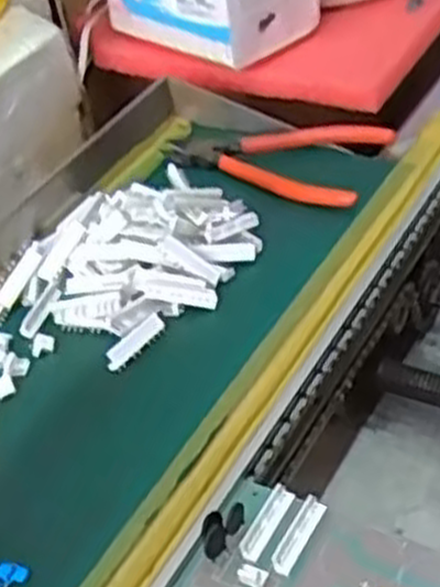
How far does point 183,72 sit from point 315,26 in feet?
0.326

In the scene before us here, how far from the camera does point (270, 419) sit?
44.4 cm

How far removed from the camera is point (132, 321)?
486 millimetres

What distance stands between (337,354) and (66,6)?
1.338 ft

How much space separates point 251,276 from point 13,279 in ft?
0.450

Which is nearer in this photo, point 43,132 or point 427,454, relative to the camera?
point 427,454

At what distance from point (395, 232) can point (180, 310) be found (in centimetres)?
14.4

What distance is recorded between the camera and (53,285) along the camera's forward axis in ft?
1.725

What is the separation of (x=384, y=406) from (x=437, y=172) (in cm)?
15.6

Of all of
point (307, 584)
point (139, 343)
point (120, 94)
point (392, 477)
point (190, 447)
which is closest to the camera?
point (307, 584)

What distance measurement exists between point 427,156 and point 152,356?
22.9 cm

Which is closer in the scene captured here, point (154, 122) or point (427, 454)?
point (427, 454)

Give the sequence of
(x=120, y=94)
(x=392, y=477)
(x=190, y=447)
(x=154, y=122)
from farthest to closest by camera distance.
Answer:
(x=120, y=94), (x=154, y=122), (x=392, y=477), (x=190, y=447)

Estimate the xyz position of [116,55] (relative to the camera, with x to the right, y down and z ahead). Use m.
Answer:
(-0.076, -0.174, 0.693)

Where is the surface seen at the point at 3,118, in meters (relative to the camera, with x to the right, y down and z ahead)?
(-0.145, -0.116, 0.628)

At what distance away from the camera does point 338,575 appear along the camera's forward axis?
371mm

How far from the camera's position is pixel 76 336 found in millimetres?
498

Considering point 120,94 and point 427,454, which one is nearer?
point 427,454

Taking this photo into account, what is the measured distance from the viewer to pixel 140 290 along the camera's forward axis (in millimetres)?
494

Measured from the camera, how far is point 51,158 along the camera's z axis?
0.670 meters

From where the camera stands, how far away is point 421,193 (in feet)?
1.868

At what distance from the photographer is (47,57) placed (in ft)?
2.098

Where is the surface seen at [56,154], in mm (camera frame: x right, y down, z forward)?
(-119, -99, 675)
